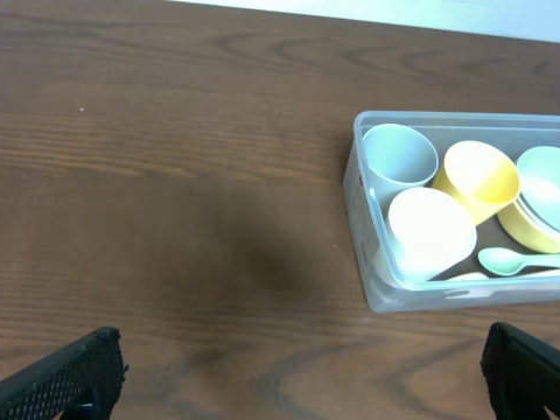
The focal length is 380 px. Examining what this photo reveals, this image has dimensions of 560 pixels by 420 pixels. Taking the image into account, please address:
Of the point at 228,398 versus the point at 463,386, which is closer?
the point at 228,398

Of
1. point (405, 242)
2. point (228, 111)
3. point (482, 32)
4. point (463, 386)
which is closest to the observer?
point (405, 242)

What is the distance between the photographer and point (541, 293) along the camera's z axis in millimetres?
356

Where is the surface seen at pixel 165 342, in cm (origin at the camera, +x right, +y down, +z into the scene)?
(-9.9, 11.5, 33.1)

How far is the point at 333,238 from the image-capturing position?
0.40 metres

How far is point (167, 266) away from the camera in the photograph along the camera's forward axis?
1.207 feet

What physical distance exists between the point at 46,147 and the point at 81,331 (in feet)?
0.72

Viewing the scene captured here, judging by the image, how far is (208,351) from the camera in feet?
1.08

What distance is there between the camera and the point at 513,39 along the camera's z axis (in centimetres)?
65.8

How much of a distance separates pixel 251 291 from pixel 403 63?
434 millimetres

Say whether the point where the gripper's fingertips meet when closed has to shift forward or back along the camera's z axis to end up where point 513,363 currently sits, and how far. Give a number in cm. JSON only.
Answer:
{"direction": "back", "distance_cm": 1.8}

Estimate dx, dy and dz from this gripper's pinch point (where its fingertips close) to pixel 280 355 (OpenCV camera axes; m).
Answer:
(-0.002, 0.095, 0.240)

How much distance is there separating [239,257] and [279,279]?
0.04m

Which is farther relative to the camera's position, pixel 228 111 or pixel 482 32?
pixel 482 32

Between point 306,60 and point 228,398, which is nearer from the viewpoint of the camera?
point 228,398

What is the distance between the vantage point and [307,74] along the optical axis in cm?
54.2

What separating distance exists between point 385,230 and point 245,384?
174mm

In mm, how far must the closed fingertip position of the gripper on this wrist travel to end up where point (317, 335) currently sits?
267

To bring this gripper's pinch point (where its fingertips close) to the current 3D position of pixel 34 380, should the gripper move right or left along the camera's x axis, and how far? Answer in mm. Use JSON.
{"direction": "left", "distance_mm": 46}

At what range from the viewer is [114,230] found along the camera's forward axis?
38.3cm

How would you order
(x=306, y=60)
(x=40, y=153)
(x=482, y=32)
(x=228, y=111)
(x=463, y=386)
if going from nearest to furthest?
(x=463, y=386), (x=40, y=153), (x=228, y=111), (x=306, y=60), (x=482, y=32)

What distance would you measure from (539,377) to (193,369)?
0.30 m

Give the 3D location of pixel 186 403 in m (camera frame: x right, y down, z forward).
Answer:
(-0.076, 0.157, 0.308)

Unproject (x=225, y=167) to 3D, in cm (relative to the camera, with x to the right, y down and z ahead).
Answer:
(-6.2, -4.9, 43.9)

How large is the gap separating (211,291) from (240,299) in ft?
0.09

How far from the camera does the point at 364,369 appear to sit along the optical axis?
0.34 meters

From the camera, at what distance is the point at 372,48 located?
0.59 m
